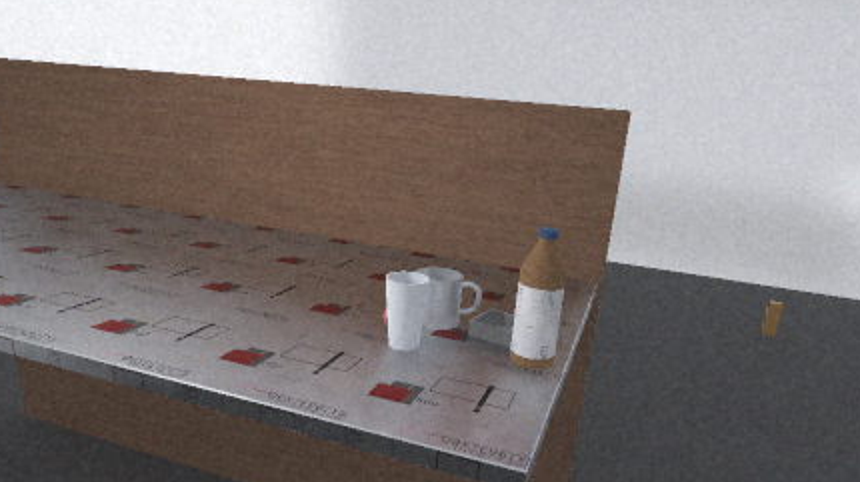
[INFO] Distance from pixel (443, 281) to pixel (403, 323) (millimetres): 124
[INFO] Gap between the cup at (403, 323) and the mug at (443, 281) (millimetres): 50
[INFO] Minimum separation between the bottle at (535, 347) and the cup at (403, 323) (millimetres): 134
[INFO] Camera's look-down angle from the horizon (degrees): 13
